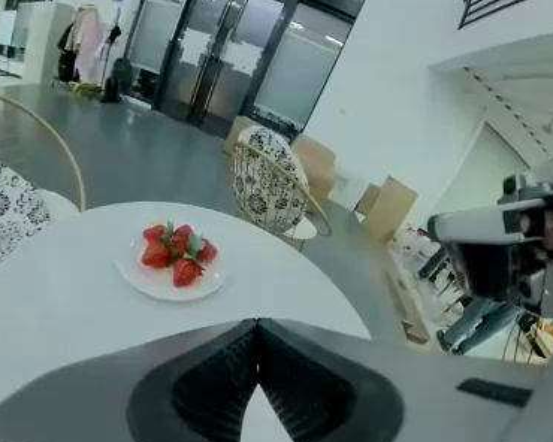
Question: Pixel (281, 187) — depth?
Answer: about 28.8 inches

Question: Can you tell how far pixel (114, 236) is from the camera?
Answer: about 10.3 inches

Question: distance pixel (141, 311) and pixel (441, 51)
Answer: about 163.1 inches

Question: Is it the case that pixel (141, 311) is closer to the camera than pixel (238, 54)?
Answer: yes

